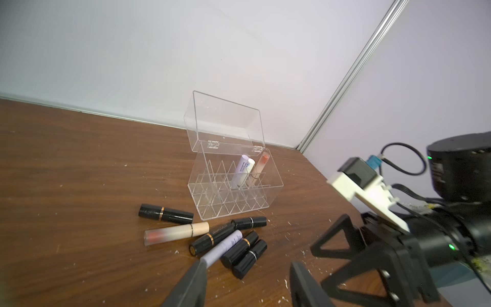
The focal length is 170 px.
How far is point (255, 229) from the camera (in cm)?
35.0
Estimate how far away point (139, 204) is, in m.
0.28
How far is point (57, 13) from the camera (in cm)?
31.6
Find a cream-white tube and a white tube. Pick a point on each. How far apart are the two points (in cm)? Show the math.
Cream-white tube: at (176, 232), depth: about 25.8 cm
White tube: at (212, 256), depth: about 25.5 cm
Difference in the image plane: about 6.3 cm
Depth difference = 25.8 - 25.5 = 0.3 cm
Straight-line distance = sqrt(difference in the image plane^2 + depth difference^2) = sqrt(6.3^2 + 0.3^2) = 6.3 cm
